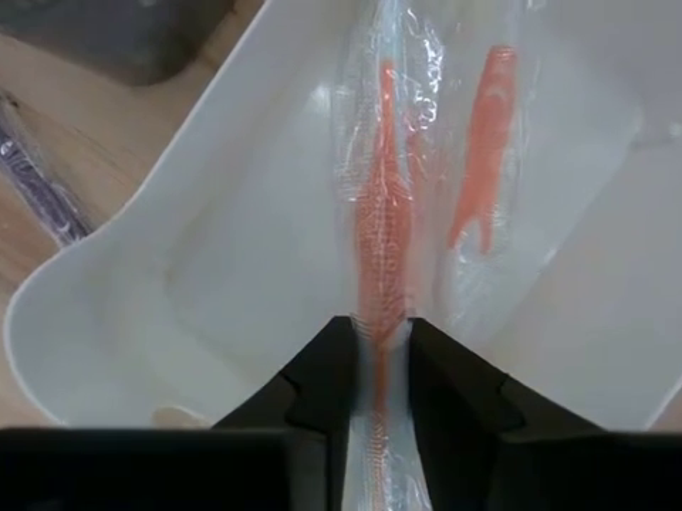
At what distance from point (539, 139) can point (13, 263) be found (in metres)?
0.213

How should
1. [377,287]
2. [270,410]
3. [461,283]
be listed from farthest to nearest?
1. [461,283]
2. [377,287]
3. [270,410]

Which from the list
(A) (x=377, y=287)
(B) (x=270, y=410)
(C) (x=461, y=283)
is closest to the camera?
(B) (x=270, y=410)

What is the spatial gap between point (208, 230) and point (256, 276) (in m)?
0.026

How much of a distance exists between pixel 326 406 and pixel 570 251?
0.482ft

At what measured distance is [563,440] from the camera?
0.044 m

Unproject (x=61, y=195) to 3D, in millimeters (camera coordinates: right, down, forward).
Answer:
(-107, -23, 174)

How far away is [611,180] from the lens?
0.593ft

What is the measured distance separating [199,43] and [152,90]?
2.6cm

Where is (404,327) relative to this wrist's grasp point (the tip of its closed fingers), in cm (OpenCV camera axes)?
(0.5, -0.3, -0.8)

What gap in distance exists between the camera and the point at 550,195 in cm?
18.3

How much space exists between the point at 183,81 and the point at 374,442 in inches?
5.85

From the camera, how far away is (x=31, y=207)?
0.176 metres

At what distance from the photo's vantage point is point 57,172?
0.578 feet

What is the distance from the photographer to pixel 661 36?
6.90 inches

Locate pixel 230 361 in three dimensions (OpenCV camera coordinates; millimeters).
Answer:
(-43, 41, 179)

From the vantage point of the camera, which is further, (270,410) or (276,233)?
(276,233)

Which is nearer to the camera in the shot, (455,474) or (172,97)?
(455,474)

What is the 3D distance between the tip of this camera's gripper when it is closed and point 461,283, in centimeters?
7.1

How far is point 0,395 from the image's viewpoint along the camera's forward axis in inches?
7.23

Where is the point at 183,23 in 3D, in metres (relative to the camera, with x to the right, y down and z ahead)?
(-0.054, -0.080, 0.156)

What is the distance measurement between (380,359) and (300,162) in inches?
3.93

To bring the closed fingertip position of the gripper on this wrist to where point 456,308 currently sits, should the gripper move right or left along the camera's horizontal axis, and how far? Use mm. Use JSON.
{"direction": "right", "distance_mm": 35}

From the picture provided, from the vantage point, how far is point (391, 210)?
0.107 metres

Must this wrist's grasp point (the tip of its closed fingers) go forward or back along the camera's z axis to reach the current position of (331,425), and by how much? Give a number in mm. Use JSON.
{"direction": "back", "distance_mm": 49}

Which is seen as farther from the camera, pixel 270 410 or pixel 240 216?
pixel 240 216

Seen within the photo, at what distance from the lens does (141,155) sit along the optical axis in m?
0.178
